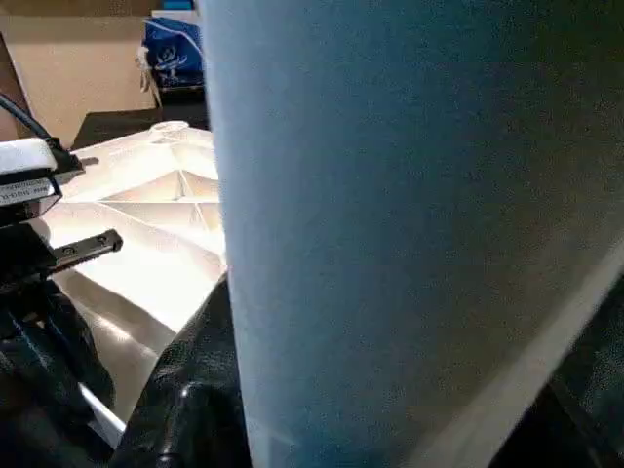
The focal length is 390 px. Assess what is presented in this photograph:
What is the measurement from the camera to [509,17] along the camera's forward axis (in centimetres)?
3.5

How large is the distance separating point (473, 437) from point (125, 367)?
246 mm

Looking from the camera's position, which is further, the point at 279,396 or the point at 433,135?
the point at 279,396

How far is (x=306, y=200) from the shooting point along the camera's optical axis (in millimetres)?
47

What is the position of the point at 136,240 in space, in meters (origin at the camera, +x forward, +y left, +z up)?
(0.355, 0.157, -0.002)

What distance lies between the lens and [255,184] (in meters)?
0.049

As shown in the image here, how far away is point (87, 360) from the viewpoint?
0.214m

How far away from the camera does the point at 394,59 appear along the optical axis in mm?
38

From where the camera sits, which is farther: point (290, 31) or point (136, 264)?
point (136, 264)

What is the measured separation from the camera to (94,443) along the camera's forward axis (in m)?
0.210

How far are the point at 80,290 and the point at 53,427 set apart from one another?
113 millimetres

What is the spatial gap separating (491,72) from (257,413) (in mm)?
60

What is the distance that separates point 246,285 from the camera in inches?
2.25

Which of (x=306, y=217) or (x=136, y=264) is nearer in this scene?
(x=306, y=217)

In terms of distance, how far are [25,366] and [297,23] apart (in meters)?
0.244

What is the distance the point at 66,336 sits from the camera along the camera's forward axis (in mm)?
213

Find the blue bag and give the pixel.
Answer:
(175, 54)

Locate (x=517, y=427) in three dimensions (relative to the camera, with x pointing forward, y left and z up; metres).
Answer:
(0.066, -0.037, -0.033)
